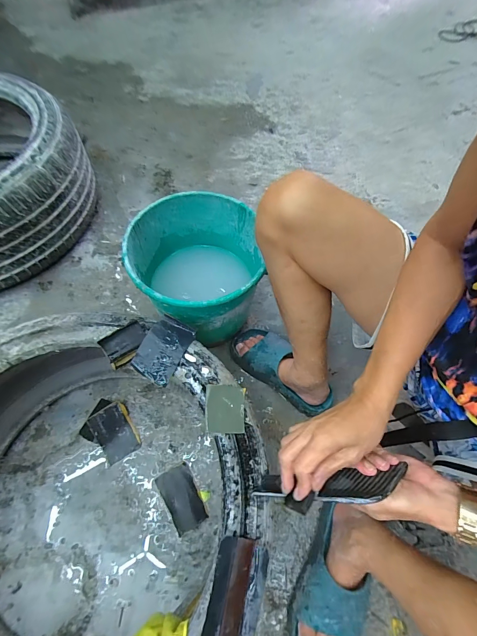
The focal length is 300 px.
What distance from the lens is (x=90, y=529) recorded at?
0.566 metres

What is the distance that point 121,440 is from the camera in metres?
0.632

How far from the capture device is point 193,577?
1.767 feet

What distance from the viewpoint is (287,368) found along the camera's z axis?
638 millimetres

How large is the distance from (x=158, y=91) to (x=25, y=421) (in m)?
1.315

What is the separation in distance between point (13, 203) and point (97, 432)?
0.524 meters

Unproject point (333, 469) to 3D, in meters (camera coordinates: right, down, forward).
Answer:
(0.110, 0.175, 0.344)

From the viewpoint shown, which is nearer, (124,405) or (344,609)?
(344,609)

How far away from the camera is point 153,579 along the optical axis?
0.533 metres

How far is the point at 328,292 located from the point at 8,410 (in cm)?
66.2

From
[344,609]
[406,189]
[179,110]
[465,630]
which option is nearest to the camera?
[465,630]

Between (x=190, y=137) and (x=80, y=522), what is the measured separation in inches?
46.87

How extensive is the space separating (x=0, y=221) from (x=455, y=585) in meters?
0.974

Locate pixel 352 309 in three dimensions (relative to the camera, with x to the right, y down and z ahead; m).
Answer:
(0.181, -0.013, 0.474)

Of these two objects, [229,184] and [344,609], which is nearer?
[344,609]

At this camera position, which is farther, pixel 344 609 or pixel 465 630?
pixel 344 609

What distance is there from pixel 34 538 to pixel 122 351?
0.403 metres

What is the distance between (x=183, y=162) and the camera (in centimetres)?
106.1

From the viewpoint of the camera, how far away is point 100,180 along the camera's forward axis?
98.4 centimetres

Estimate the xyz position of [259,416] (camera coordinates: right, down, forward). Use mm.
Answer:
(46, 220, 670)

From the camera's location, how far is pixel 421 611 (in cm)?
36.2

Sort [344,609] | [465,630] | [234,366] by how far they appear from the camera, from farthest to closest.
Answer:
[234,366], [344,609], [465,630]

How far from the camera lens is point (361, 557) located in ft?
1.529
